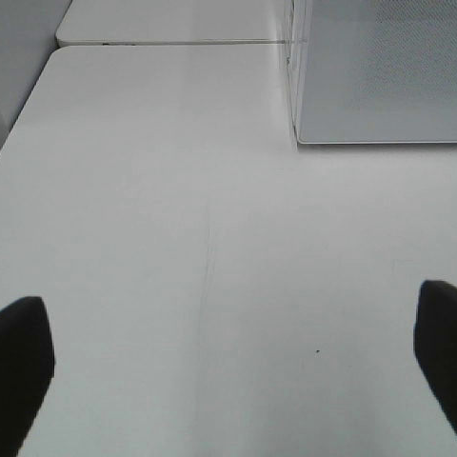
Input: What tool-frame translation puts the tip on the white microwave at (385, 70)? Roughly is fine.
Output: The move is 15 cm right, 3 cm up and 38 cm forward.
